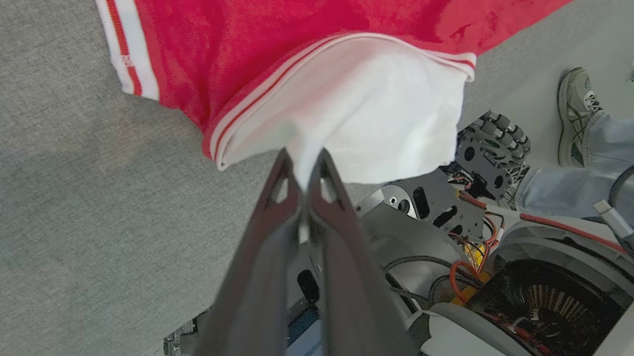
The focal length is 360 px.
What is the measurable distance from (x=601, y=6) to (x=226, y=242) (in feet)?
1.452

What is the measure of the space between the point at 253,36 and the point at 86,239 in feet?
0.442

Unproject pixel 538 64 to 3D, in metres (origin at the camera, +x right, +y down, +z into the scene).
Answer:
(0.210, -0.108, 0.341)

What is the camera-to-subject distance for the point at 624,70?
4.034 feet

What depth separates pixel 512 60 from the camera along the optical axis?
313 mm

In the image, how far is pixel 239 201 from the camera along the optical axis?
21.9cm

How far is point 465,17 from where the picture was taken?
0.815ft

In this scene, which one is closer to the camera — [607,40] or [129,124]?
[129,124]

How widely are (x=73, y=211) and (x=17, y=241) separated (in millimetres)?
27

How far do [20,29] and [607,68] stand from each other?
1.517 metres

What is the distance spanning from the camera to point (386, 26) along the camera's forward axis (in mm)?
224

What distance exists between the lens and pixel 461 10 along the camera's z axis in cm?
24.4

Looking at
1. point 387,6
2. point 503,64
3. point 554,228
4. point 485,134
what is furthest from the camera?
point 485,134

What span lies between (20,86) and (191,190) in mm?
94

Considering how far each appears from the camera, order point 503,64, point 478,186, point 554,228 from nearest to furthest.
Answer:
point 503,64 < point 554,228 < point 478,186

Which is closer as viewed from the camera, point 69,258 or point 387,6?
point 69,258

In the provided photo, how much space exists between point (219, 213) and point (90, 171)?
7.4 cm

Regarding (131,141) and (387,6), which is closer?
(131,141)

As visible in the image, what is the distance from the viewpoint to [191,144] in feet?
0.618

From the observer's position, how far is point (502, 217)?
83.7 cm

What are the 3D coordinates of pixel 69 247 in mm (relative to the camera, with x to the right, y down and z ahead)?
(-124, 36, 175)

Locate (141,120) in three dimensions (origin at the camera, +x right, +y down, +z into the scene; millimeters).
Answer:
(-87, -28, 170)

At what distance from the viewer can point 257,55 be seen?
184 millimetres
